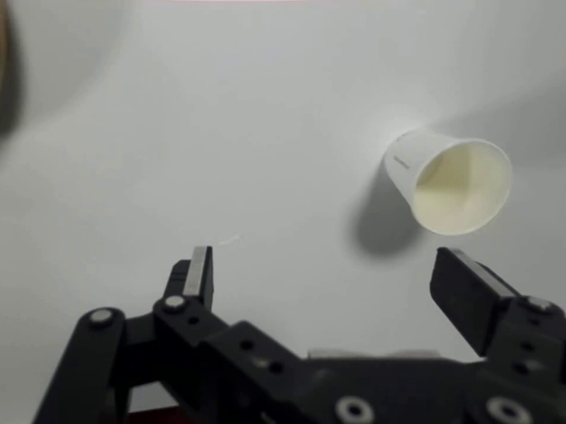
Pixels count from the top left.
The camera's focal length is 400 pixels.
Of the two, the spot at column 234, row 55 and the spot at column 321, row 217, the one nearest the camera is the spot at column 234, row 55.
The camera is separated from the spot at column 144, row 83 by 0.343 metres.
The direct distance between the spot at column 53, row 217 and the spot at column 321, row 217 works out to 0.269 metres.
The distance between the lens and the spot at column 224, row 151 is 0.378 metres.
